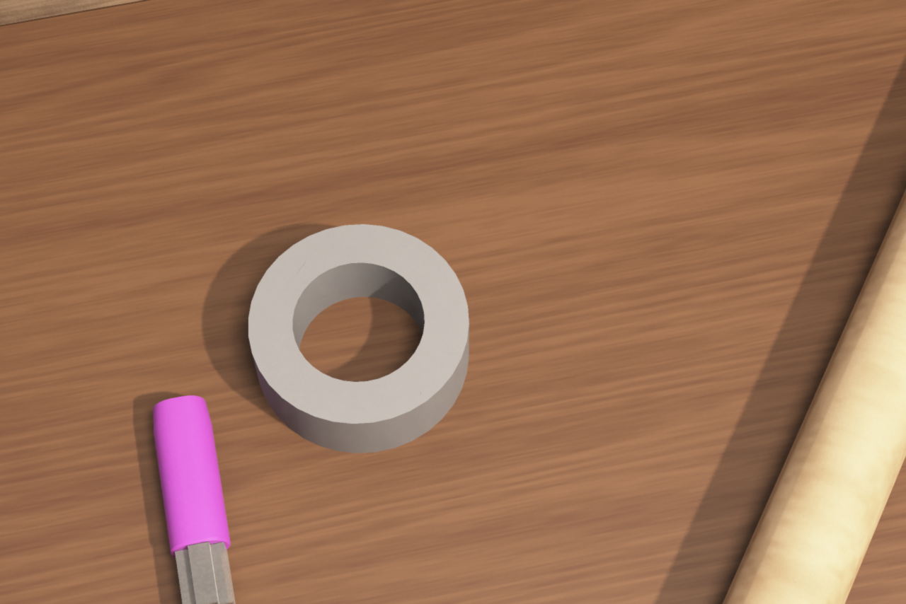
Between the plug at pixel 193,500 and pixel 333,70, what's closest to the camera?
the plug at pixel 193,500
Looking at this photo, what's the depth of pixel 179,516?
roughly 17.1 in
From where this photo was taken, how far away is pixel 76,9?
roughly 53.5 in
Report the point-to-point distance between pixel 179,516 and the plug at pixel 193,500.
roughly 0.2 in
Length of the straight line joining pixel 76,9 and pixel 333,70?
roughly 35.6 in
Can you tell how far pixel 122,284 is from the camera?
roughly 18.7 in
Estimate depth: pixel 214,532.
roughly 17.0 in
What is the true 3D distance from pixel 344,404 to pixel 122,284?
roughly 2.9 in
